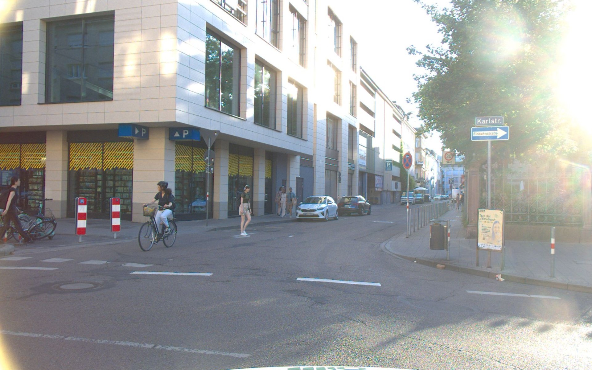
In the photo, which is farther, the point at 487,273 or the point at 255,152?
the point at 255,152

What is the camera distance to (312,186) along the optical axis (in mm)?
39559

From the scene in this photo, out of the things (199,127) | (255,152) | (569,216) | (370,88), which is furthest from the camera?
(370,88)

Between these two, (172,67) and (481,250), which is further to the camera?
(172,67)

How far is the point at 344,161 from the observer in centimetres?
4866

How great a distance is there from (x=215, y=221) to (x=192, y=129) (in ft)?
15.4

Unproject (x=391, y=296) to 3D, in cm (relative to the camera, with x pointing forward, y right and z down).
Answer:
(768, 139, 168)

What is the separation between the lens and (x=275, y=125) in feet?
96.0

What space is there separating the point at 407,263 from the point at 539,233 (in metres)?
6.55

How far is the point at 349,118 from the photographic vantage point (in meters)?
50.2

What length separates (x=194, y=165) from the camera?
76.1 feet

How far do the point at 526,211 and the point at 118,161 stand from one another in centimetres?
1627

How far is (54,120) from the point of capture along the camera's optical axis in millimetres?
20499

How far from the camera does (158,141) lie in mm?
20461

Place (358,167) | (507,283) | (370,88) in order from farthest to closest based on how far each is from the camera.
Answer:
(370,88), (358,167), (507,283)

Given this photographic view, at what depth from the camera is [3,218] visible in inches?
470

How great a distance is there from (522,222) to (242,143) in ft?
49.5

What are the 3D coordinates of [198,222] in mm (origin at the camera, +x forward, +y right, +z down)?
(22485, -4623, 1722)

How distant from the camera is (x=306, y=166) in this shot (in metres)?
37.9

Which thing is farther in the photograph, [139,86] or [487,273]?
[139,86]

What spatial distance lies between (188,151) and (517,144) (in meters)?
13.7

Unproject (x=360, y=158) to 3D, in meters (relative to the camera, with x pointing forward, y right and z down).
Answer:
(56.83, 6.83, -2.57)

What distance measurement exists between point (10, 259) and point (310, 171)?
95.7 ft
